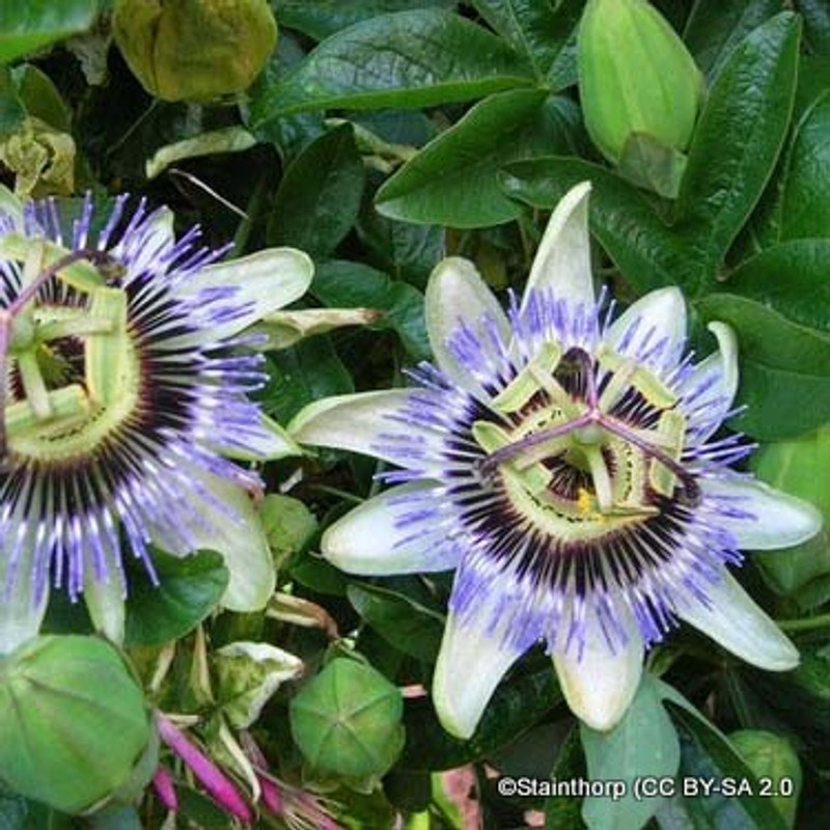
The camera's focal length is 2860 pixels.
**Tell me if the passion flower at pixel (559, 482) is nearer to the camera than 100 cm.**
yes

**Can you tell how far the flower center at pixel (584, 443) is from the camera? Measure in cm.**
The camera is 44.5 cm from the flower center at pixel (584, 443).

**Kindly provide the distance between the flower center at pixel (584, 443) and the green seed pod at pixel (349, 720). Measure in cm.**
approx 5.6 cm

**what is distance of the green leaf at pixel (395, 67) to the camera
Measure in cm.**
It's roughly 47.3 cm from the lens.

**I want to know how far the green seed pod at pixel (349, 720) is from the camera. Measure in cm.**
About 44.1 cm from the camera.

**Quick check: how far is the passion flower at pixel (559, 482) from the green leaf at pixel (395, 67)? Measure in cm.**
Roughly 7.4 cm in a straight line.

